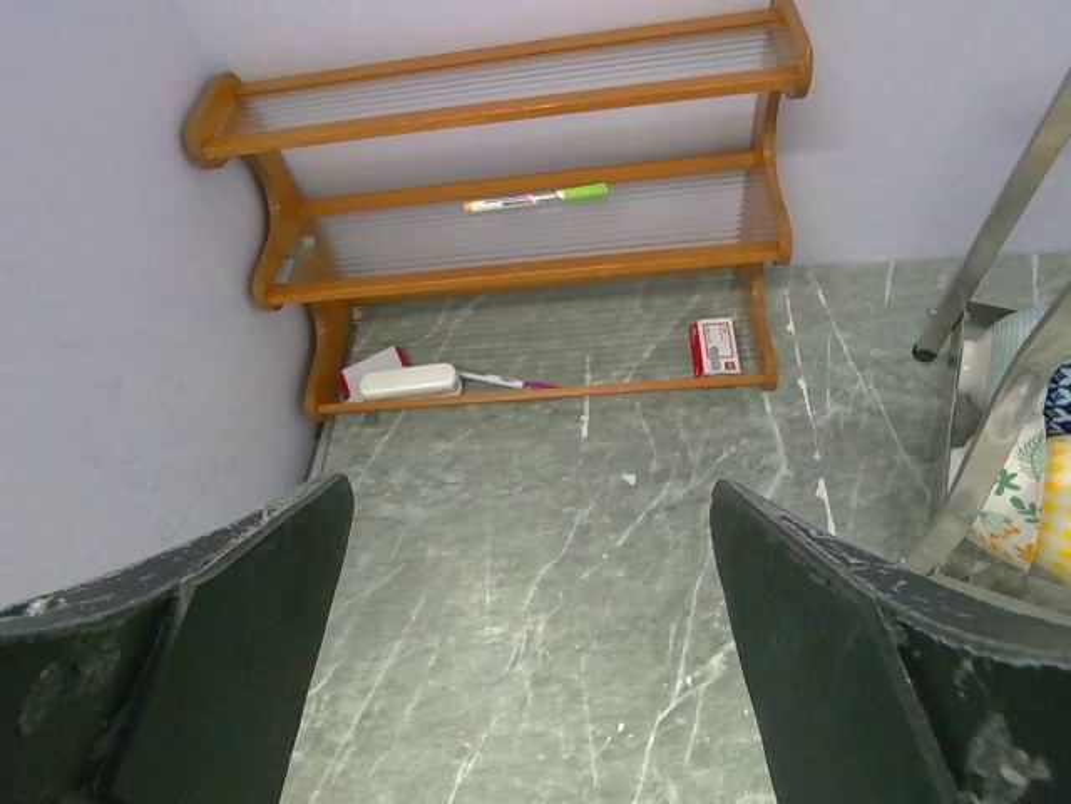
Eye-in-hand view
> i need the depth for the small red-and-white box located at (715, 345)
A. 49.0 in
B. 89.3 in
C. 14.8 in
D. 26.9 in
D
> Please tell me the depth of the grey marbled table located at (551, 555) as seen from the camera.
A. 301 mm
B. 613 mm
B
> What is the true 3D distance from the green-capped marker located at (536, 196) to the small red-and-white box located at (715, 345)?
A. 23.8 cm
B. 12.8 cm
A
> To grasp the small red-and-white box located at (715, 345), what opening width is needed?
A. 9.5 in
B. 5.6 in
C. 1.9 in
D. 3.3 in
C
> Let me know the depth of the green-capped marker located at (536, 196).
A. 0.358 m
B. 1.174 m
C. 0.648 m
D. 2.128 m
C
